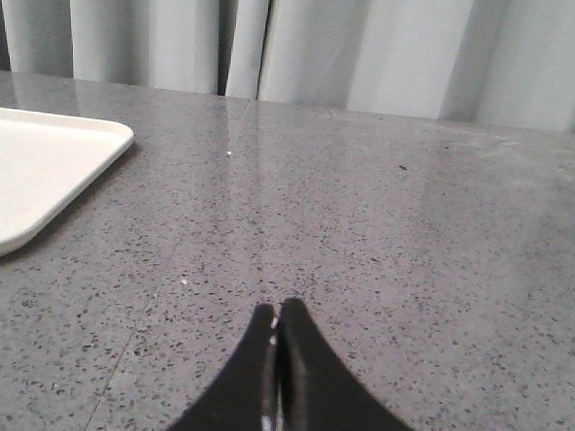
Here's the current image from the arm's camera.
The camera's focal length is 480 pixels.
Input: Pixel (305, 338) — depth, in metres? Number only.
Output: 0.094
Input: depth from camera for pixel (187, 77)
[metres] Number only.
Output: 0.608
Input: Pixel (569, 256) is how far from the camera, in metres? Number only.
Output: 0.328
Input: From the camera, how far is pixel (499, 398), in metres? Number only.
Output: 0.210
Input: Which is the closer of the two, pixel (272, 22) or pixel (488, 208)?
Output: pixel (488, 208)
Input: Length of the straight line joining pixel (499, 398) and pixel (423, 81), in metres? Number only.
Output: 0.472
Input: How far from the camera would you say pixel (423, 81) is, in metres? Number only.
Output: 0.605
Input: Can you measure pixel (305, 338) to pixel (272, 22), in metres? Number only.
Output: 0.546
